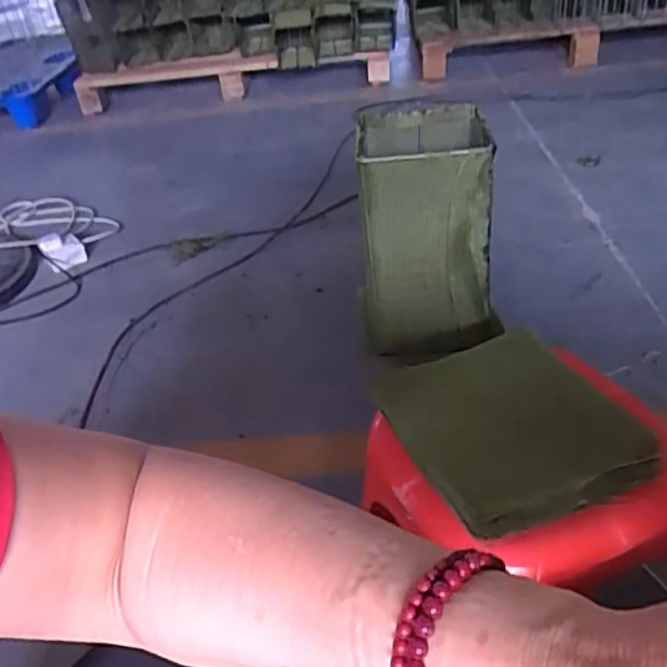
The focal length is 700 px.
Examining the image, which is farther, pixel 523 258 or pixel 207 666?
pixel 523 258

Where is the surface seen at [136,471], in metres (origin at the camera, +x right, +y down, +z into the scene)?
(-0.087, 0.061, 0.307)

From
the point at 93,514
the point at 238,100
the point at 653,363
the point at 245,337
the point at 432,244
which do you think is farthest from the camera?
the point at 238,100

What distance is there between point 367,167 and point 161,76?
2.249m

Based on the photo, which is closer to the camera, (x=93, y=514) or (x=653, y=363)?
(x=93, y=514)

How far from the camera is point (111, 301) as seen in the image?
151.1 centimetres

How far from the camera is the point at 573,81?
2.370 metres

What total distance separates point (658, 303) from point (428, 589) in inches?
49.54

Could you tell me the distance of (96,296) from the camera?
1.543 metres

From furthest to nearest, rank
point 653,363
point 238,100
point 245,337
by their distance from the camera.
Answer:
point 238,100 > point 245,337 > point 653,363

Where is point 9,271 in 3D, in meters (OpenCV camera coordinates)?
(-0.735, -0.140, 1.580)

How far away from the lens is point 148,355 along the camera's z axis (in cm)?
138.3

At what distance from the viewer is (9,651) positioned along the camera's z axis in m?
0.772

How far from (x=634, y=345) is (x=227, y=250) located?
89.9cm

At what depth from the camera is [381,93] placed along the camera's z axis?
272.2 centimetres

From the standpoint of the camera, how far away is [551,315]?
131.1cm

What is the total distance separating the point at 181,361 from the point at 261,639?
1184 millimetres

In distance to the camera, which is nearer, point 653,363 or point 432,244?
point 432,244

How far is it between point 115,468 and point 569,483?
1.302ft

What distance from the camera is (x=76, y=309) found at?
150.5cm

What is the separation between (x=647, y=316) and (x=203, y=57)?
2.051m

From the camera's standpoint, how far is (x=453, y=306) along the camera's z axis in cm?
81.4

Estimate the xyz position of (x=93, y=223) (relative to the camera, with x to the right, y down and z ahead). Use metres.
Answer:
(-0.629, -0.289, 1.828)
